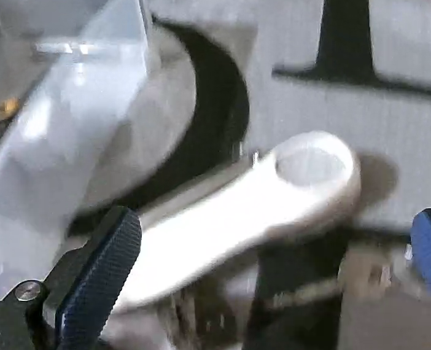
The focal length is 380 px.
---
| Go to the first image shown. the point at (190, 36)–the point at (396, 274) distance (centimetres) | 23.0 |
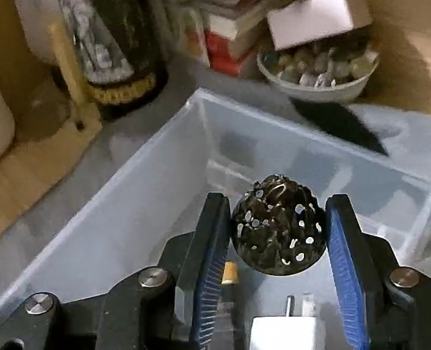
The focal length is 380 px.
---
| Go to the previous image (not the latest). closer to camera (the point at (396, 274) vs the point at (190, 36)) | point at (396, 274) |
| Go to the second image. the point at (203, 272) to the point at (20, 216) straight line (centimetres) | 26.4 |
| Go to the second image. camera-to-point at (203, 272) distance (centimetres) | 8.7 |
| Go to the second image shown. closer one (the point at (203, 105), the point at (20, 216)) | point at (203, 105) |
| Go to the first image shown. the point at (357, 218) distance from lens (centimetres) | 18.4 |
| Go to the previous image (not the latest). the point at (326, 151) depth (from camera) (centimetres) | 17.4 |
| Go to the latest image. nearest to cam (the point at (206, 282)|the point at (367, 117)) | point at (206, 282) |
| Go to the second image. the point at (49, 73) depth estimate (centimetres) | 44.6 |
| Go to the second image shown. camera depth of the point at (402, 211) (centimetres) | 19.8 |
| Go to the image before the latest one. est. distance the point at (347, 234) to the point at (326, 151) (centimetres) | 4.4 |
